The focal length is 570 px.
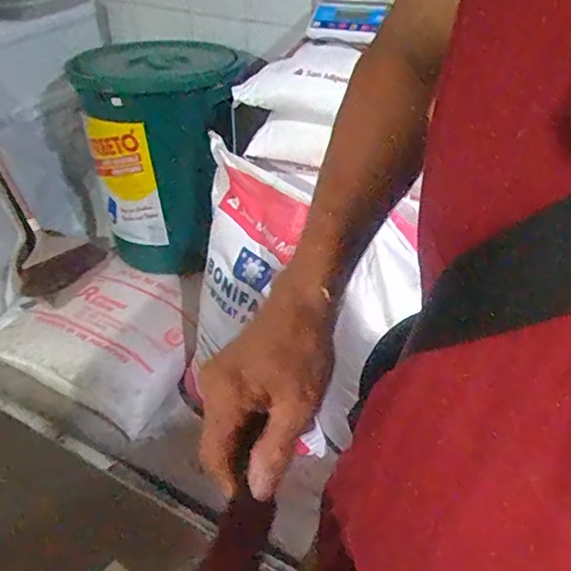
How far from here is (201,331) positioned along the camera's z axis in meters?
1.284

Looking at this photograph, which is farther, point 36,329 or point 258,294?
point 36,329

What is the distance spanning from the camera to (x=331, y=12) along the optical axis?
1.183m

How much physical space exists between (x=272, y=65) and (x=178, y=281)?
0.654 meters

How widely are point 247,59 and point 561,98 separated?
55.17 inches

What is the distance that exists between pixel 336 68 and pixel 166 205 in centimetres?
53.0

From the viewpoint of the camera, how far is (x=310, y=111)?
3.935ft

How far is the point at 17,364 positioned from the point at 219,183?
0.752 m

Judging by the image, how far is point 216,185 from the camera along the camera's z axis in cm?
128.5

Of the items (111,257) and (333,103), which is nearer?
(333,103)

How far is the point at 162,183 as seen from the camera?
1.332m

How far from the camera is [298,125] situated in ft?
3.967

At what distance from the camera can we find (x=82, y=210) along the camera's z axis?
162.7 cm

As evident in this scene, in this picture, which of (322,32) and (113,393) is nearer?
(322,32)

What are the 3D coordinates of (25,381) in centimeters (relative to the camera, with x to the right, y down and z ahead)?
(-72.4, 26.7, 158.9)

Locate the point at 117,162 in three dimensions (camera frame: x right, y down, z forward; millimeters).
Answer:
(-413, -303, 1405)

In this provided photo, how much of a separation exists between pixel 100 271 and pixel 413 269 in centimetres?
96.4

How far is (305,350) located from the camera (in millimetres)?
345

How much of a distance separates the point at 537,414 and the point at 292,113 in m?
1.071

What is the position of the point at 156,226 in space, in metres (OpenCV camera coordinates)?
(-0.337, -0.153, 1.485)

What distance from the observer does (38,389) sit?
63.73 inches

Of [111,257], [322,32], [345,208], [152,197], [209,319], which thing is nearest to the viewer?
[345,208]

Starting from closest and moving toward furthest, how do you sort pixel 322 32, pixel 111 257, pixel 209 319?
1. pixel 322 32
2. pixel 209 319
3. pixel 111 257
